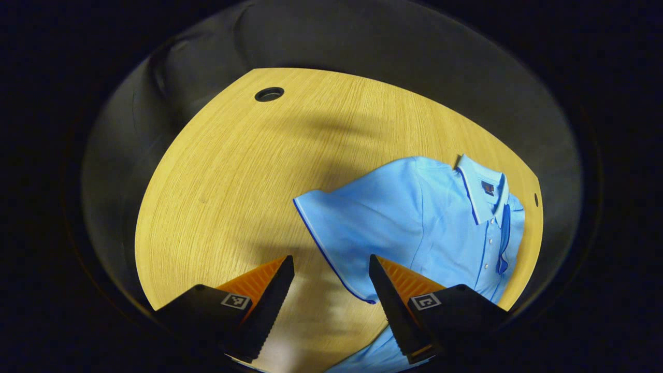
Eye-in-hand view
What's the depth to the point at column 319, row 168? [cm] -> Maybe 19.2 cm.
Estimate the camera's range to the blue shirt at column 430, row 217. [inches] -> Its depth is about 6.7 in.
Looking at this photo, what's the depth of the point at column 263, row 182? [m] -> Somewhere near 0.181 m.
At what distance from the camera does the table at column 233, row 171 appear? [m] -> It's 0.183 m away.
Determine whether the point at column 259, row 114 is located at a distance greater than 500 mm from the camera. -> no
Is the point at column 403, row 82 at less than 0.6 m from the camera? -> yes
